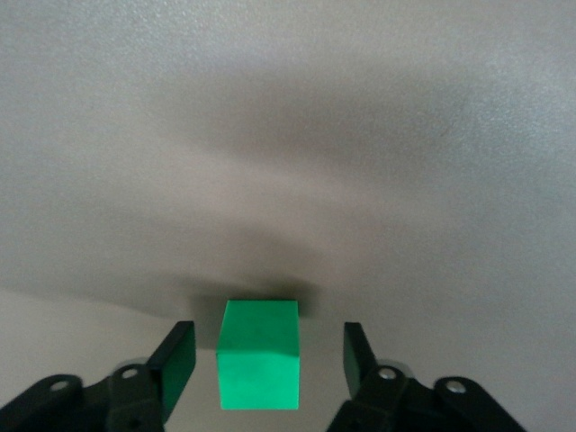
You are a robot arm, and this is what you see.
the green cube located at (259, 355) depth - 135 mm
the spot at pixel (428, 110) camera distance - 133 mm
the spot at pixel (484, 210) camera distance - 150 mm
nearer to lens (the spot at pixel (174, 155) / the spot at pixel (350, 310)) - the spot at pixel (174, 155)
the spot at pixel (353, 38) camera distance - 124 mm
